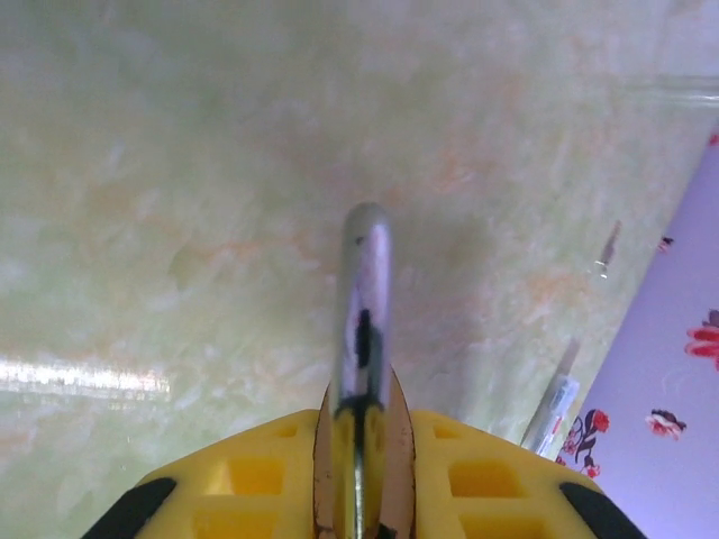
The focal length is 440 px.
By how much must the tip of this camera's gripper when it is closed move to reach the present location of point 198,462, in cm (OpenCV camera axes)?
(-2.6, 0.1, -2.6)

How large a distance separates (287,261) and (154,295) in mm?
63

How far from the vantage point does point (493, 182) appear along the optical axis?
12.24 inches

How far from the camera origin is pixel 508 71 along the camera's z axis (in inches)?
11.10

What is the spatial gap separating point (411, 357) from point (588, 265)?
0.919 ft

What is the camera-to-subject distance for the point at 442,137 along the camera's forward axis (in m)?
0.261

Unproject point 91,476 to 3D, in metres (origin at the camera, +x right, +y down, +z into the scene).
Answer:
(-0.114, 0.089, 0.186)

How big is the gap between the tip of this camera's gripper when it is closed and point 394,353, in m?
0.208

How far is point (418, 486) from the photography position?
6.2cm

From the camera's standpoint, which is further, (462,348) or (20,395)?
(462,348)

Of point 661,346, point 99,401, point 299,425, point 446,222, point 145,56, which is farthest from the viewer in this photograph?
point 661,346

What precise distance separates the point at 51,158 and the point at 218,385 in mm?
122

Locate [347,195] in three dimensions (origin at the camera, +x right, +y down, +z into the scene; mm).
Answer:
(-6, -38, 229)

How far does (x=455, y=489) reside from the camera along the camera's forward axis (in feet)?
0.225

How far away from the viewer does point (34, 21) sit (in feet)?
0.424

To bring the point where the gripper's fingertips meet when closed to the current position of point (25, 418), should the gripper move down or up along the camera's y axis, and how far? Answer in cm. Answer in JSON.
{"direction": "down", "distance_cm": 2.6}

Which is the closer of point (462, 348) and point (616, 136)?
point (462, 348)

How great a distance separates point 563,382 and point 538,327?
132 millimetres

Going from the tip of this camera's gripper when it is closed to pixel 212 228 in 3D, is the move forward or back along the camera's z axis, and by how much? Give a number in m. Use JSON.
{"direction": "forward", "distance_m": 0.091}

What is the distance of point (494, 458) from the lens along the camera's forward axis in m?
0.070

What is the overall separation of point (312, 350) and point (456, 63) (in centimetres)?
18.2

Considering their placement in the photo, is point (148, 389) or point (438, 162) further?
point (438, 162)

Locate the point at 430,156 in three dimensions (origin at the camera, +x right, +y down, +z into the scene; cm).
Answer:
(4.2, -6.6, 26.0)

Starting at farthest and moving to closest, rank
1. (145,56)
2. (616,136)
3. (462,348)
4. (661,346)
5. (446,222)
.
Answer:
(661,346) → (616,136) → (462,348) → (446,222) → (145,56)

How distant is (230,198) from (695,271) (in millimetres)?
716

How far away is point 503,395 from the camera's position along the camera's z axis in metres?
0.447

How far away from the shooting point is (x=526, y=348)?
17.57 inches
